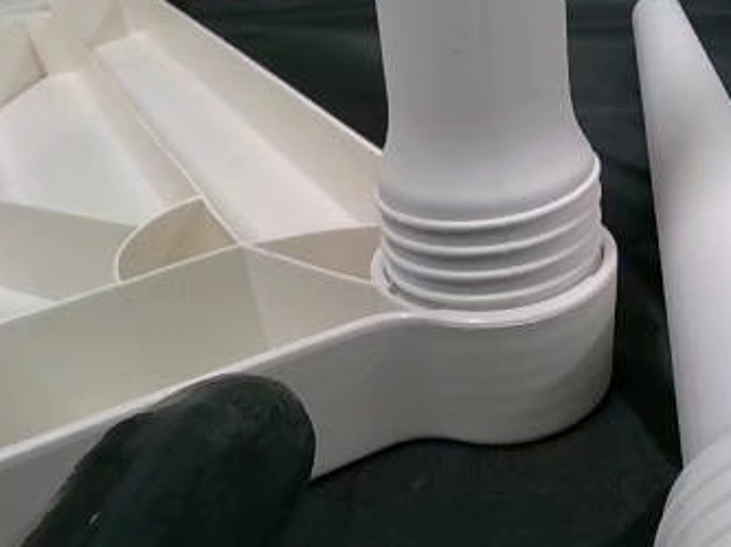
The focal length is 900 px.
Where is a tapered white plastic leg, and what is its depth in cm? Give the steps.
Position in the image: (490, 181)
Edges: (386, 52), (563, 42)
Size in the image = √((563 - 386)² + (52 - 42)²) = 177 px
Physical size ≈ 3.3 cm
Depth = focal length · physical size / size in the image = 900 · 3.3 / 177 = 16.8 cm
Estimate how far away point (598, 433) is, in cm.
18.8
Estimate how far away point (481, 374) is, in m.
0.18
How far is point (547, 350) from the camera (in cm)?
18.1
